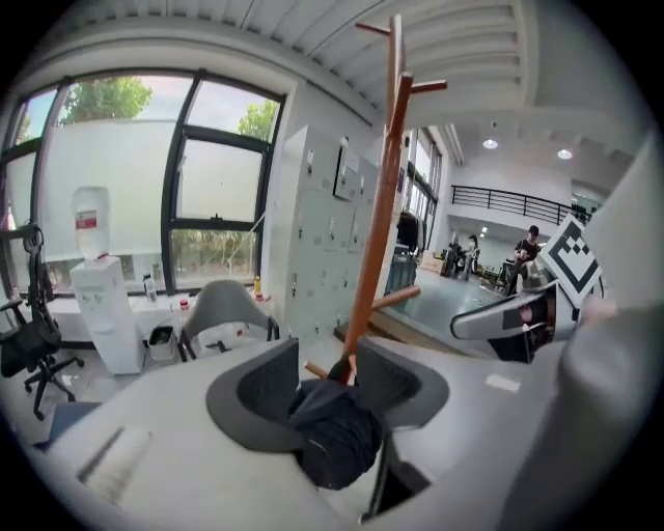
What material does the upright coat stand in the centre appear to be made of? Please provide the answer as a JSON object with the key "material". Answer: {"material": "wood"}
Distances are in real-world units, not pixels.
I want to know how far the spot at x=378, y=195 is from the spot at x=423, y=198. Answer: 5.58 meters
Next, the distance between the pole located at x=379, y=229 and the spot at x=270, y=180. Answer: 1.60 meters
How much distance separates the camera from the spot at x=190, y=275? Answer: 1.29 meters
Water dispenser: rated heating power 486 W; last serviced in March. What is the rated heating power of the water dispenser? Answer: The rated heating power of the water dispenser is 486 W.
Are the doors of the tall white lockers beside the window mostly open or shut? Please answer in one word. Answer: Shut
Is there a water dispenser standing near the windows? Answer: Yes, a white water dispenser stands near the windows.
